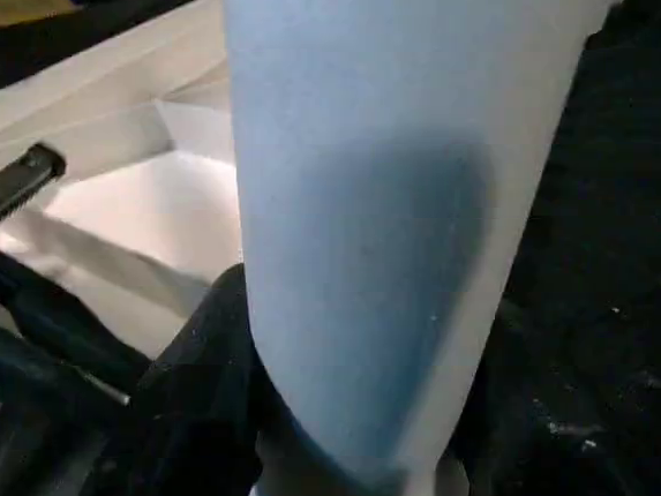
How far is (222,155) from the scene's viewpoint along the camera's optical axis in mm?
293

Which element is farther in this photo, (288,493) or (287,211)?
(288,493)

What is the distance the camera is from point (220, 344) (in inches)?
2.65

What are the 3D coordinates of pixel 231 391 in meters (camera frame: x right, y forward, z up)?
(-0.014, 0.062, -0.020)

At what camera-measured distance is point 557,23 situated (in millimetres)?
44

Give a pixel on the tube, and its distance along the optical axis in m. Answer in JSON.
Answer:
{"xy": [354, 209], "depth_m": 0.050}

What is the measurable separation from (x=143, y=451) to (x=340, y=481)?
3.2 centimetres

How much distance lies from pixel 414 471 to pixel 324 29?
63 millimetres

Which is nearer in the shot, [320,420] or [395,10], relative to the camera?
[395,10]

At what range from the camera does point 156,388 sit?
0.060 m

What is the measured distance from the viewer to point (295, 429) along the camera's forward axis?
2.70 inches

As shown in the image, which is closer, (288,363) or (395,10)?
(395,10)

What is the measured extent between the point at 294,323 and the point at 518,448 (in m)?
0.036

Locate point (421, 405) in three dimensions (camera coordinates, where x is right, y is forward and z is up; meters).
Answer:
(0.013, 0.064, -0.022)

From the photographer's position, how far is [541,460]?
2.36 inches

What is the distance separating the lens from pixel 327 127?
47 mm

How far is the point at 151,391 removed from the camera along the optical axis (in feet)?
0.196
